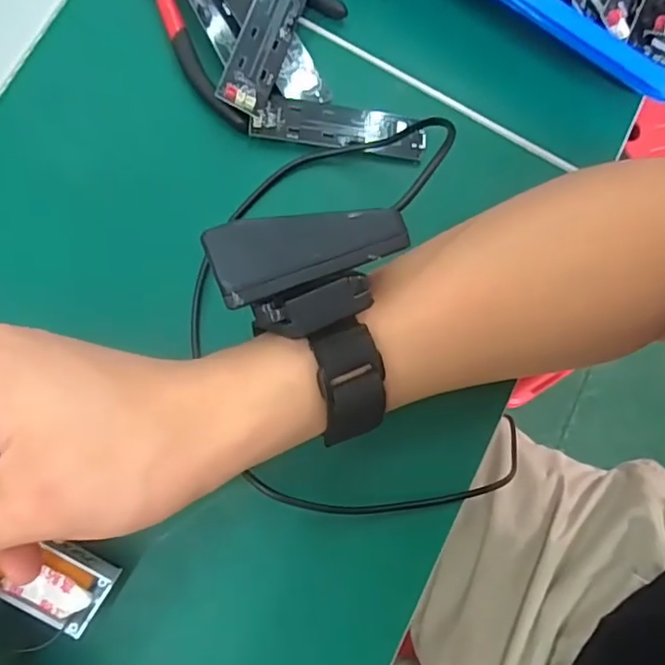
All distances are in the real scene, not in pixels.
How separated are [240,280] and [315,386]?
0.046m

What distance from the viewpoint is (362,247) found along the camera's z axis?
8.22 inches

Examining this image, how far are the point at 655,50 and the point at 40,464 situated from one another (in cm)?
35.0

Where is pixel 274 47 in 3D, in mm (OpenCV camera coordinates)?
(-29, -144, 316)

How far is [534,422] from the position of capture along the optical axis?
1.130m

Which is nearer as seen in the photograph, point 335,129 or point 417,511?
point 417,511

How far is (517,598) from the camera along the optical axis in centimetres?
39.8

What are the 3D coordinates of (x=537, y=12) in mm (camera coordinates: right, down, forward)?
(109, -168, 327)

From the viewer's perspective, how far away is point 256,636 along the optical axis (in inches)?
10.51

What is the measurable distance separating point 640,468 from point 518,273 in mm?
285

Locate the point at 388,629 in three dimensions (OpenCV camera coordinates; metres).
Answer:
(0.027, 0.141, 0.265)

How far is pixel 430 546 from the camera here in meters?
0.274

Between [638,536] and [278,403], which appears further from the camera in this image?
[638,536]

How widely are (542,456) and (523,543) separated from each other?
0.257ft

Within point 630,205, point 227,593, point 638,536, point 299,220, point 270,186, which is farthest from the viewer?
point 638,536

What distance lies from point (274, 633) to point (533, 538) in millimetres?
223

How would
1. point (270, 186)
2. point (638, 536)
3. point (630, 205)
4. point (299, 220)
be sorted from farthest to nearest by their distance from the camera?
point (638, 536) → point (270, 186) → point (630, 205) → point (299, 220)

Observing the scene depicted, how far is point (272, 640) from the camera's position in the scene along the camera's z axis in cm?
26.7

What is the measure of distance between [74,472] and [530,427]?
1068 millimetres

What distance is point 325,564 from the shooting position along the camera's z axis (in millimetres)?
275

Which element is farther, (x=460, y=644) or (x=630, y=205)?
(x=460, y=644)

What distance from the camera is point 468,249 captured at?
0.242m

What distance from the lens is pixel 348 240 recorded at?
0.684 feet
